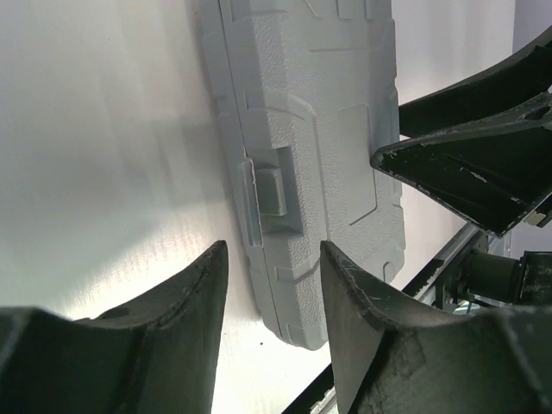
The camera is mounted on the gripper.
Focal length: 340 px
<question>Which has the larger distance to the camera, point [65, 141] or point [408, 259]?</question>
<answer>I'd go with point [408, 259].</answer>
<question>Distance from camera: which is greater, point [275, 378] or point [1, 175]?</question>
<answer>Point [275, 378] lies farther out.</answer>
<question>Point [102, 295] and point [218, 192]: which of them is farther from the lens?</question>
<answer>Farther: point [218, 192]</answer>
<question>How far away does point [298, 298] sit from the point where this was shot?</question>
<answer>17.1 centimetres, roughly.</answer>
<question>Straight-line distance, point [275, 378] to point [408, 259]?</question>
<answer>Roughly 20.7 centimetres in a straight line.</answer>
